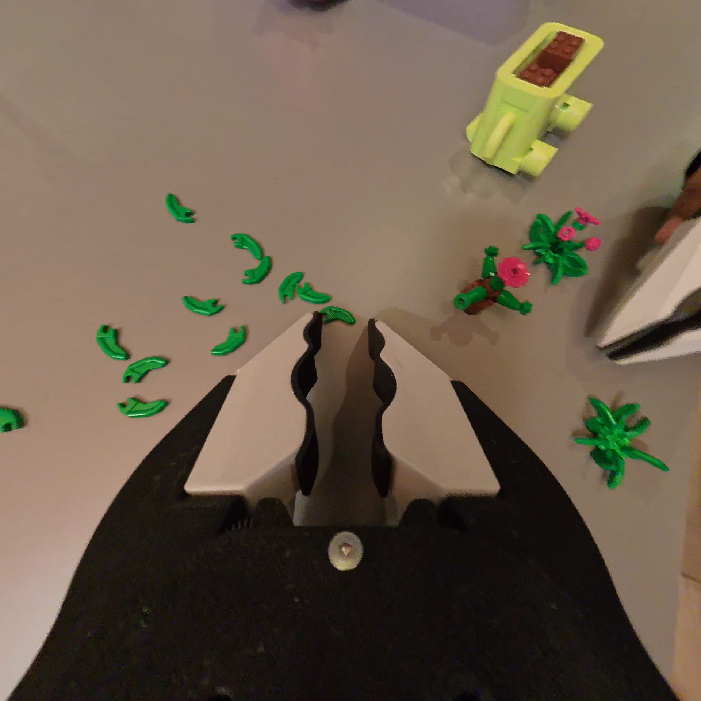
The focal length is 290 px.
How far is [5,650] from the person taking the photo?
10.8cm

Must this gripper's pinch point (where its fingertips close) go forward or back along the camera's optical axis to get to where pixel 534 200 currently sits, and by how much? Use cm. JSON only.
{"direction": "forward", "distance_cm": 3.8}

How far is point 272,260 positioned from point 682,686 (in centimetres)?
34.5

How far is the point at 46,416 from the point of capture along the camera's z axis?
12.6cm

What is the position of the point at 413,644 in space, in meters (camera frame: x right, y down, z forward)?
(0.009, 0.041, 0.041)

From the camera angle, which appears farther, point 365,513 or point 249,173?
point 249,173

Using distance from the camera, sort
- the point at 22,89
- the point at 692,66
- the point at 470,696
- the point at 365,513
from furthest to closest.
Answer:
the point at 692,66, the point at 22,89, the point at 365,513, the point at 470,696

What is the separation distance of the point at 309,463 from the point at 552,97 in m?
0.203

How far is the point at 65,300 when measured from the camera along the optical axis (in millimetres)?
138

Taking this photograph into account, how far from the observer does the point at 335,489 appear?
0.137 m

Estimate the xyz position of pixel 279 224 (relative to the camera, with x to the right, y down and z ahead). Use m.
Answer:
(-0.039, -0.069, 0.162)

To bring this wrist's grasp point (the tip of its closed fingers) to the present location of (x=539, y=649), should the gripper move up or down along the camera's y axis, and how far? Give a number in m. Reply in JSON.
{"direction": "down", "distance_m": 0.055}

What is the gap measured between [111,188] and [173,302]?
0.233 feet

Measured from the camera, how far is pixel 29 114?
15.4cm

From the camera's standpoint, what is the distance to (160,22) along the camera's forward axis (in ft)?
0.586

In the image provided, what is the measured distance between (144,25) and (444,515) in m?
0.294

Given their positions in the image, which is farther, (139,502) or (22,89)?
(22,89)

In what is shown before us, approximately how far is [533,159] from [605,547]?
213 mm

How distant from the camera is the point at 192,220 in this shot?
6.07 inches

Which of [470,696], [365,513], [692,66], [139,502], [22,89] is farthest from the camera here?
[692,66]

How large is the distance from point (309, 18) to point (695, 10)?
0.348m

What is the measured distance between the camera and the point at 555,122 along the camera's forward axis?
187 millimetres

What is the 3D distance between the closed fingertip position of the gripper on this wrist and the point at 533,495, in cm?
10.8

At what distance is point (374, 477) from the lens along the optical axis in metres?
0.137

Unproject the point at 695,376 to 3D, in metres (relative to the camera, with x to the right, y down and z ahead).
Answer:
(0.209, 0.016, 0.178)

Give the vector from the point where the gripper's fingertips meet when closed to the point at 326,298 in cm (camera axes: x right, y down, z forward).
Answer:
(-1.3, -1.3, 0.1)

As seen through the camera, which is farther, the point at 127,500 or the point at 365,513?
the point at 365,513
